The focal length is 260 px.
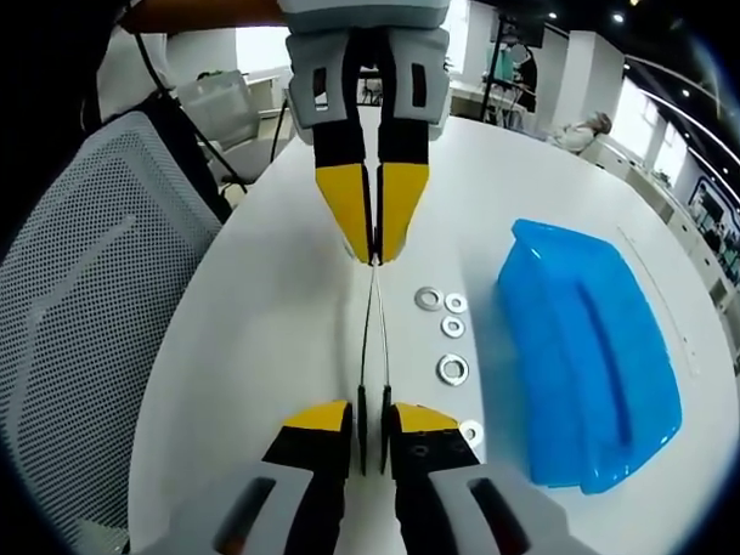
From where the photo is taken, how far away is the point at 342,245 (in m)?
0.20

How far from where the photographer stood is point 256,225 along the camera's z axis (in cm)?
22.0

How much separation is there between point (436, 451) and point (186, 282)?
0.753 feet

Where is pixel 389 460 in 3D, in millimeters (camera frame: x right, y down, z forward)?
(9, 88, 101)

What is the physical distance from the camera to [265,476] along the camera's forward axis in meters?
0.05

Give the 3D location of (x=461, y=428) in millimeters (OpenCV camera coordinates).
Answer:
(48, 79, 112)

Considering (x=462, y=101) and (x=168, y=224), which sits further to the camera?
(x=462, y=101)

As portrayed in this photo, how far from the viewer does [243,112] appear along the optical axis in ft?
3.84

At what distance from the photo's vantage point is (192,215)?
0.624ft

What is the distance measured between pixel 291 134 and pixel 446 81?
145.6cm

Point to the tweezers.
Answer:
[362,419]

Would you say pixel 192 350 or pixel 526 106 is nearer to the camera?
pixel 192 350

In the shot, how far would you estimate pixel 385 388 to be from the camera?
0.13 metres

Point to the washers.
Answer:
(453, 371)

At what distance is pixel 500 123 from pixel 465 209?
7.538 feet

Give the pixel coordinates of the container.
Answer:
(591,355)

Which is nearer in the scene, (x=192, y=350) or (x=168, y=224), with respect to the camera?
(x=192, y=350)

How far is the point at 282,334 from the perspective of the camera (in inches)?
5.80

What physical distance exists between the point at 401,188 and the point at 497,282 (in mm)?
123

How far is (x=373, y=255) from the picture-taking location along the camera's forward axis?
0.12m
